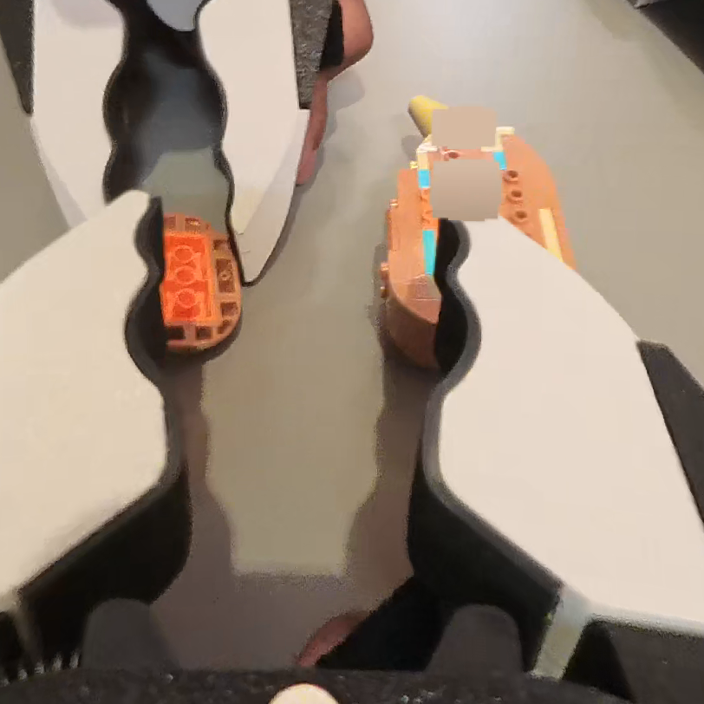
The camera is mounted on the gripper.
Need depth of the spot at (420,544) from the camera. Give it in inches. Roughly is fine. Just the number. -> 3
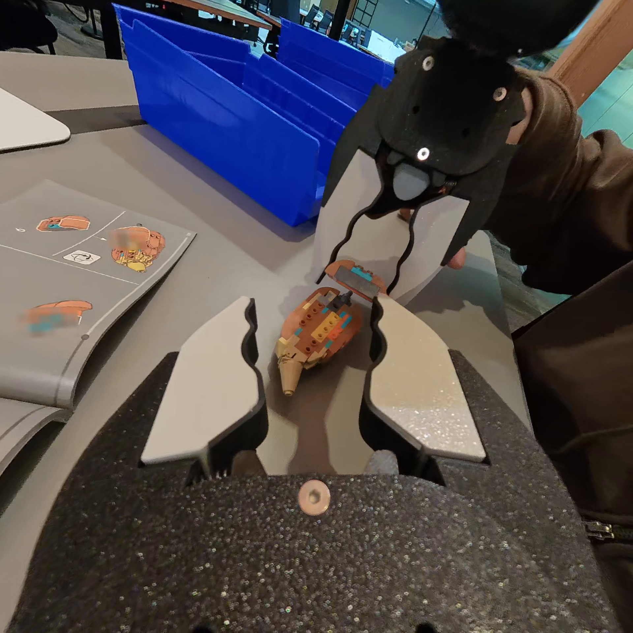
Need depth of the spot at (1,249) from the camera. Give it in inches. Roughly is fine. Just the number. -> 7
